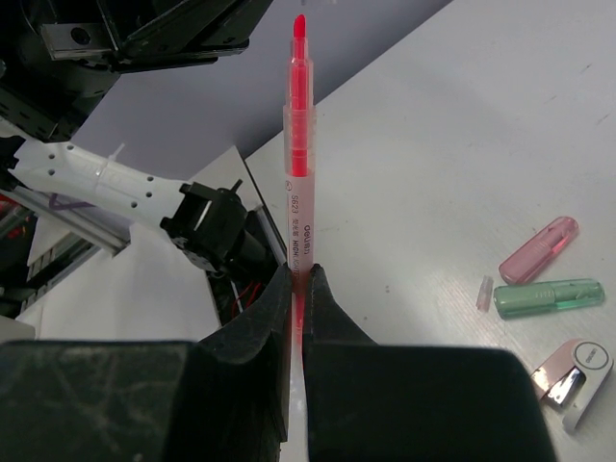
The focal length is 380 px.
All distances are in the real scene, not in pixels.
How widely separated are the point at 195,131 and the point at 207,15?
58.6cm

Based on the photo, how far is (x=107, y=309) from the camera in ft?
2.15

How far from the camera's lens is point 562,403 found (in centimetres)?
27.7

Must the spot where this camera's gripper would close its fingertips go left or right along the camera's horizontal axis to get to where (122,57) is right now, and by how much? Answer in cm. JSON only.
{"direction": "left", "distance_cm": 7.0}

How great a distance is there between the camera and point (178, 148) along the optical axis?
2.269ft

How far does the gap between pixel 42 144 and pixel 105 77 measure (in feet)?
0.90

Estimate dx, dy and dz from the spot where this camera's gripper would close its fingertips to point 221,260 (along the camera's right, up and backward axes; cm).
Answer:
(-10.3, -1.8, -28.4)

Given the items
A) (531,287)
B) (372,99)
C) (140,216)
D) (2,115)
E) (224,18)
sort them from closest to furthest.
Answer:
1. (224,18)
2. (2,115)
3. (531,287)
4. (140,216)
5. (372,99)

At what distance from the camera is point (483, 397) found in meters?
0.03

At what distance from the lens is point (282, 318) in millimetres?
95

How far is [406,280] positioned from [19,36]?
1.224 ft

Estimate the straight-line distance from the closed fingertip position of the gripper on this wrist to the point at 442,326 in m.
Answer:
0.27

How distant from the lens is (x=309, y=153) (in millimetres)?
118

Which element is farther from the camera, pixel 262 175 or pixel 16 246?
pixel 16 246

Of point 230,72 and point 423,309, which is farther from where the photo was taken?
point 230,72

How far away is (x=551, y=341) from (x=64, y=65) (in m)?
0.40

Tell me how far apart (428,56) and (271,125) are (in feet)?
1.00

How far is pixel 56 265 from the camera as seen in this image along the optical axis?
83.5cm

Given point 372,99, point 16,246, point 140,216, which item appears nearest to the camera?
point 140,216

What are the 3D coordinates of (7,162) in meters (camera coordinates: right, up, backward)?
(-0.340, 0.073, -0.411)

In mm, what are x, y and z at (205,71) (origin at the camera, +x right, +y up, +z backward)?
(-185, 260, -624)

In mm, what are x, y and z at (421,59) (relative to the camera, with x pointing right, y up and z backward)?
(169, 273, -605)

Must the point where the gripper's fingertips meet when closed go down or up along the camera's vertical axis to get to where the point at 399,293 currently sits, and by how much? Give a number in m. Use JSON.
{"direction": "down", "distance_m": 0.051}

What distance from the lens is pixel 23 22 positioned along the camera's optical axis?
0.666 feet

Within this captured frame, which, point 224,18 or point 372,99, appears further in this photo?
point 372,99

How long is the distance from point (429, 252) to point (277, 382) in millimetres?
375

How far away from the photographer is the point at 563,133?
0.42 meters
